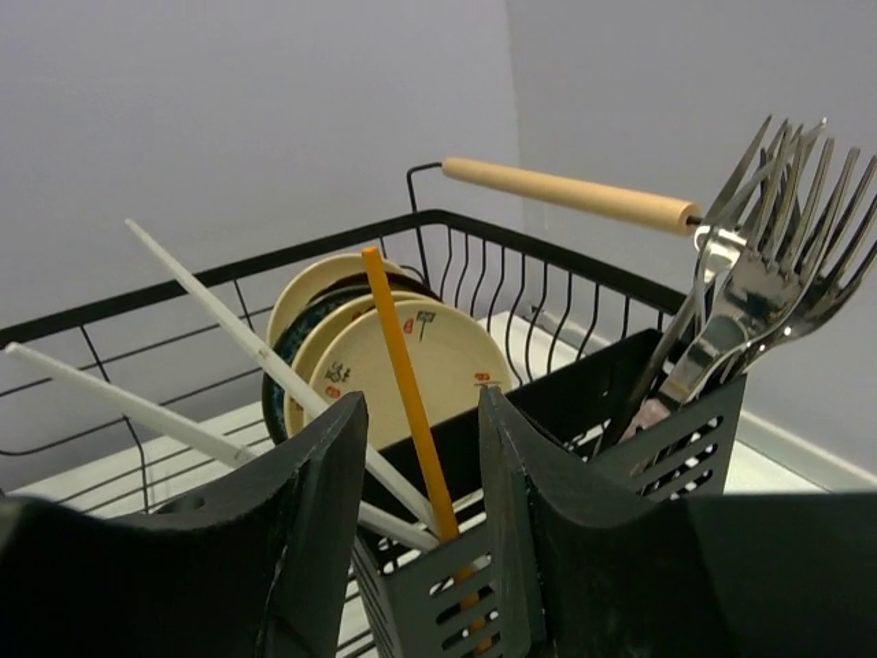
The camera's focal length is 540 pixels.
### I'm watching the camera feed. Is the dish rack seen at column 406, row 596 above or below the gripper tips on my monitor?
below

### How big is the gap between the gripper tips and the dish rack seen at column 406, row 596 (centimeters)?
5.5

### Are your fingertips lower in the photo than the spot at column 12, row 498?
no

